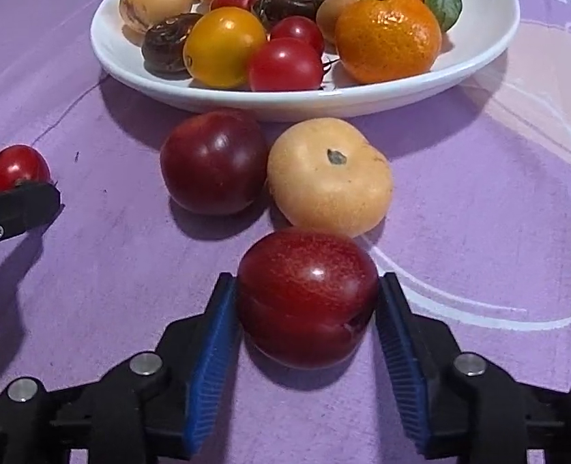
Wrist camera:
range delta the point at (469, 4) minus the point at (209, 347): 127 mm
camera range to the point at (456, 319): 130 mm
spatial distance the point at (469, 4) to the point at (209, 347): 246 mm
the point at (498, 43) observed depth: 155 mm
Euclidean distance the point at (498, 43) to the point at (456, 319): 121 mm
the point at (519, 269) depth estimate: 136 mm
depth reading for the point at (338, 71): 194 mm
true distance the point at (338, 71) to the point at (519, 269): 125 mm
